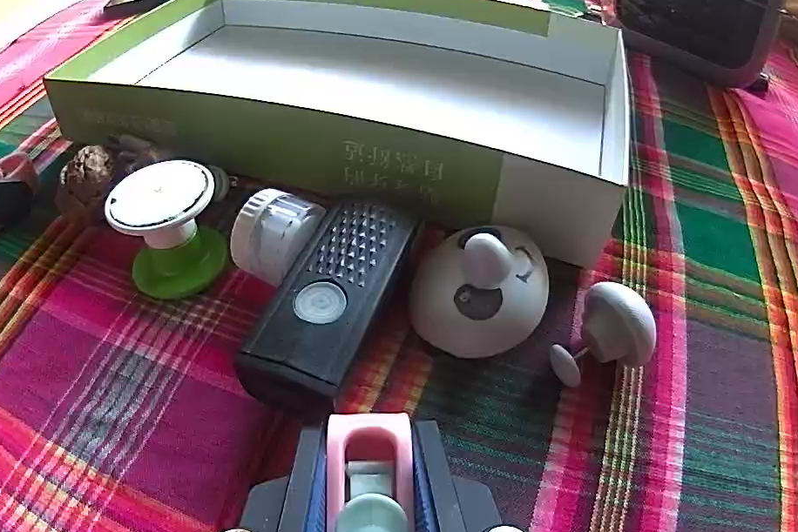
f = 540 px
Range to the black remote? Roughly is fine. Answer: 13 cm
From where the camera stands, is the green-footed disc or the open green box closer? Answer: the green-footed disc
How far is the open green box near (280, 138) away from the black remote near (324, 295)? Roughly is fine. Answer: 7 cm
